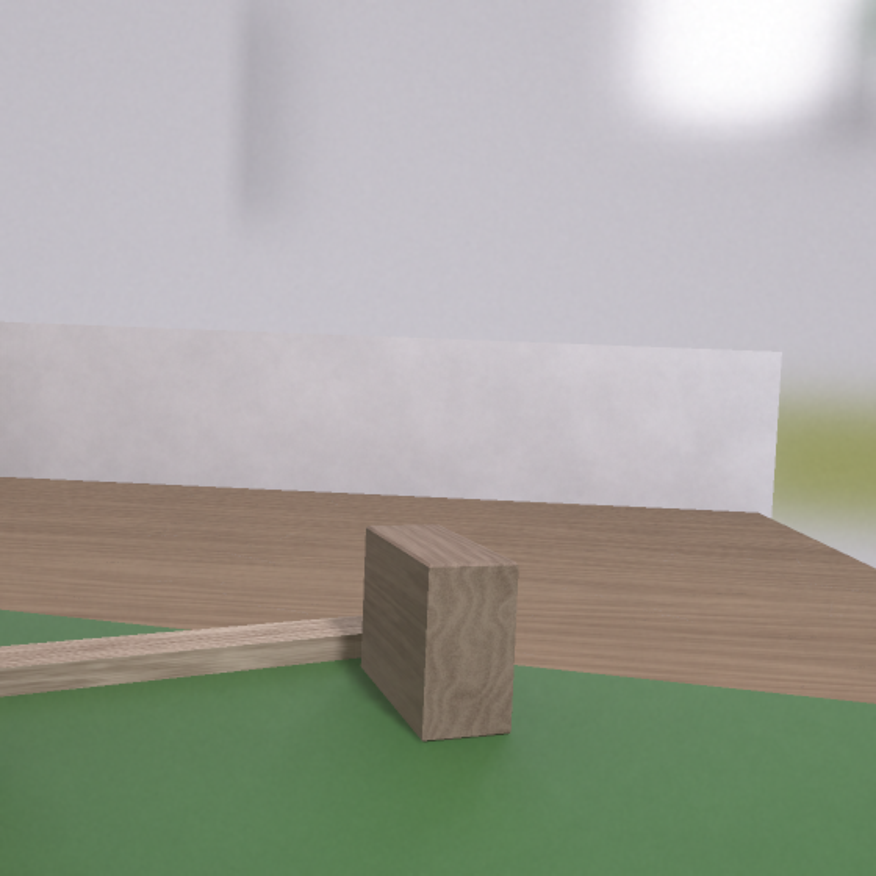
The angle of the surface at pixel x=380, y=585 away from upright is 0 deg.
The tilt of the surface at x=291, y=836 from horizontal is 0 deg.
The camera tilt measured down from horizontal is 3 deg.
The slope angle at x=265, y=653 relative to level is 90 deg.
